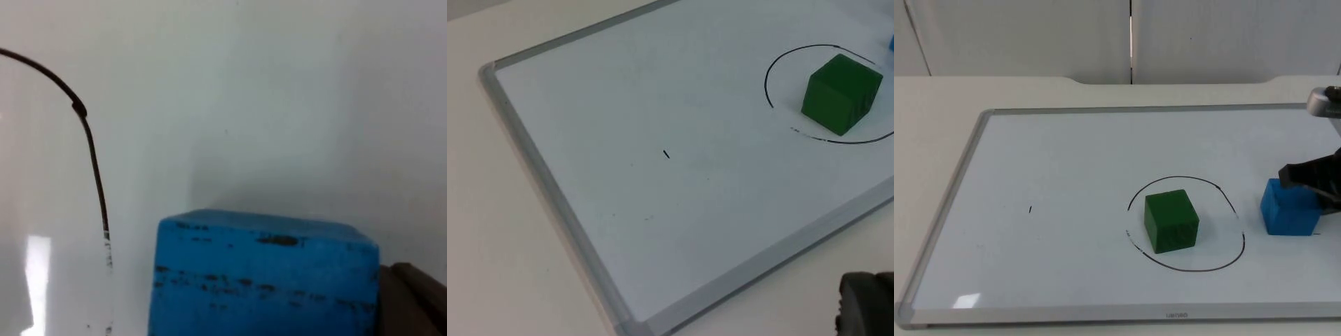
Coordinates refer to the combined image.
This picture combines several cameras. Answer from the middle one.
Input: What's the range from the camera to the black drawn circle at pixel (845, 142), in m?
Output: 0.505 m
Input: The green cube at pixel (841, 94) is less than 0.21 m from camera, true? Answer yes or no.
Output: No
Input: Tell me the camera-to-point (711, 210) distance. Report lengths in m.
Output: 0.461 m
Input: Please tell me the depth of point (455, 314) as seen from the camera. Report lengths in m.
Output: 0.410 m
